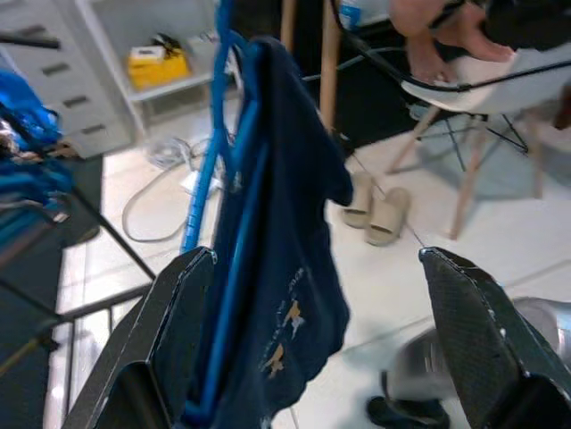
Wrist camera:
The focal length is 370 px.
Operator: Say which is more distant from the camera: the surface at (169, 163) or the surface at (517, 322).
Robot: surface at (169, 163)
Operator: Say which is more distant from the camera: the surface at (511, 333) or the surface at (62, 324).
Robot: surface at (62, 324)
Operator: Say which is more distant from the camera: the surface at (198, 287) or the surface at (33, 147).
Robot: surface at (33, 147)
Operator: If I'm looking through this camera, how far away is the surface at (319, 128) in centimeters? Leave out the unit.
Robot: 32.2
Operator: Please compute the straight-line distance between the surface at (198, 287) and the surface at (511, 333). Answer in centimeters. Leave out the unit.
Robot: 7.2
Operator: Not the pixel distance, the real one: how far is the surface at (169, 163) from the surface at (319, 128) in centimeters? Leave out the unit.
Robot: 131.2
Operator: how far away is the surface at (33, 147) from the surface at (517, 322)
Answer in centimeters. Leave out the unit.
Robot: 80.4
